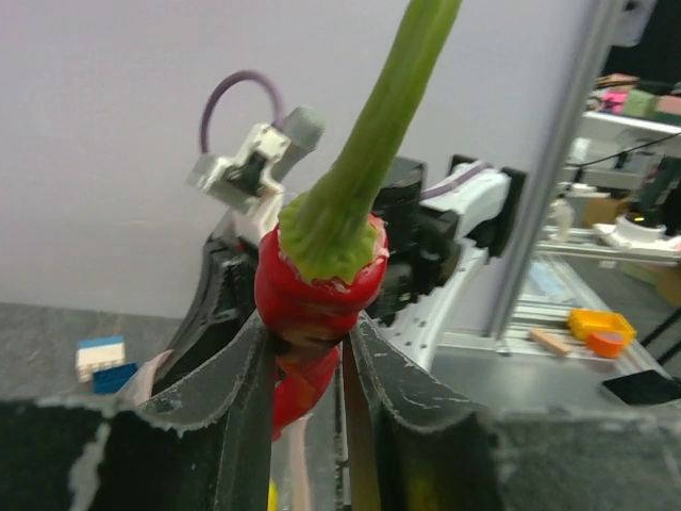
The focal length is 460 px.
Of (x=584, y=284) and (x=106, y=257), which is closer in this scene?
(x=106, y=257)

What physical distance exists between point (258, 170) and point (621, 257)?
132.8 cm

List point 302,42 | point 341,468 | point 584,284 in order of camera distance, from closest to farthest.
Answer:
point 341,468
point 302,42
point 584,284

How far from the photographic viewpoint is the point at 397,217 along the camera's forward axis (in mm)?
307

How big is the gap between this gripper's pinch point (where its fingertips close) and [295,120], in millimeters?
369

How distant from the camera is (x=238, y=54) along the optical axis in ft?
2.178

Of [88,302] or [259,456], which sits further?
[88,302]

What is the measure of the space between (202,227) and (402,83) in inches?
29.66

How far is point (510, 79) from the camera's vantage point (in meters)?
0.680

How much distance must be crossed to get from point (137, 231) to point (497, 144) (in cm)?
61.3

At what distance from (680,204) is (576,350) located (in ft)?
2.516

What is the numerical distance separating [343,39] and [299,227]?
644 mm

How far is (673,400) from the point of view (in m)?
0.770

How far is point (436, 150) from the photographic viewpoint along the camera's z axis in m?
0.727

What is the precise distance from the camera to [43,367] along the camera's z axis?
2.196 feet

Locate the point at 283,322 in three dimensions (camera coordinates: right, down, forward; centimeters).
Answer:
(-1.4, 1.6, 10.8)

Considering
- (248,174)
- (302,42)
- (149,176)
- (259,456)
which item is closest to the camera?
(259,456)

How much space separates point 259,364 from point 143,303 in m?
0.837

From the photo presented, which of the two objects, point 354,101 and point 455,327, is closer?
point 354,101

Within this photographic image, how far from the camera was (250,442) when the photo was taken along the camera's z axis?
0.269 ft

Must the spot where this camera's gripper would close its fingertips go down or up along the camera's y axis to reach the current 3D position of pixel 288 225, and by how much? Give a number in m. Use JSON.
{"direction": "up", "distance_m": 0.025}

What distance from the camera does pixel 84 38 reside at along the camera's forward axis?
64.6 centimetres

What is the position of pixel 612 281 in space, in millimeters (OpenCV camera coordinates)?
(1762, 170, 3071)

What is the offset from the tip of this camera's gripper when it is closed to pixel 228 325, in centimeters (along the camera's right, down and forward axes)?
(-6.1, 2.5, 13.9)

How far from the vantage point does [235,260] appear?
27.6cm

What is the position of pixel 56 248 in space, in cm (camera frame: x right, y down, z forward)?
(-50.9, -1.2, 79.5)

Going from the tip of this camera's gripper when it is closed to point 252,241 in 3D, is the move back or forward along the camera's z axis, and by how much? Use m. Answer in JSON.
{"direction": "forward", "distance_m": 0.139}
